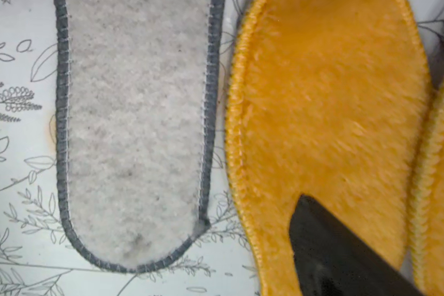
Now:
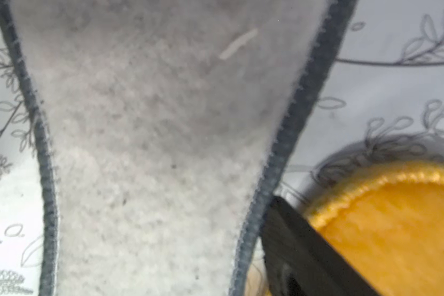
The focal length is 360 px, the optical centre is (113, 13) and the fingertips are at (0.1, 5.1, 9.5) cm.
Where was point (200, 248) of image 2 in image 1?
[180, 24]
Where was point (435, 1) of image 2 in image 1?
out of view
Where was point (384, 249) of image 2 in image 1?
[310, 14]
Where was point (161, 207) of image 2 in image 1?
out of view
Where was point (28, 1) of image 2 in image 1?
out of view
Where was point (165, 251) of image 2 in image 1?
[153, 28]
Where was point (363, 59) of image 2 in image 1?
out of view
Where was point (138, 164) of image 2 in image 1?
out of view
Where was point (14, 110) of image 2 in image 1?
out of view
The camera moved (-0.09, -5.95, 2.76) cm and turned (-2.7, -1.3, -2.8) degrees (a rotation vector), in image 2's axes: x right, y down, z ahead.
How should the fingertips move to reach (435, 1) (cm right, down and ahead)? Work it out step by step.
Match in image 1: out of view, so can't triangulate
Depth ≈ 8.2 cm
Right of the camera = (x - centre x) · depth / focal length = (435 - 113) · 8.2 / 360 = 7.3 cm
Down from the camera = (y - centre y) · depth / focal length = (1 - 13) · 8.2 / 360 = -0.3 cm
From the fingertips = (right, down, depth) - fingertips = (7.3, -0.3, 8.2) - (0.1, 5.1, 9.5) = (7.2, -5.4, -1.3) cm
Between the fingers? no
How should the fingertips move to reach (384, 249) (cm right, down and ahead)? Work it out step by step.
Match in image 1: (310, 14)
Lens distortion: small
With the camera's turn undone = (310, 14) rotated by (2.7, 1.3, 2.8) degrees = (321, 7)
Parallax in y = 7 - 249 = -242 px
Pixels from centre = 7 - 13 = -6 px
Depth = (focal length · move down - pixels from centre · move ahead) / parallax = (360 · (-5.95) - (-6) · 2.76) / (-242) = (-2142 - (-16.56)) / (-242) = -2125.44 / (-242) = 8.8 cm
Right of the camera ≈ 6.6 cm
Down from the camera ≈ 5.4 cm
From the fingertips = (right, down, depth) - fingertips = (6.6, 5.4, 8.8) - (0.1, 5.1, 9.5) = (6.5, 0.3, -0.7) cm
Between the fingers? no
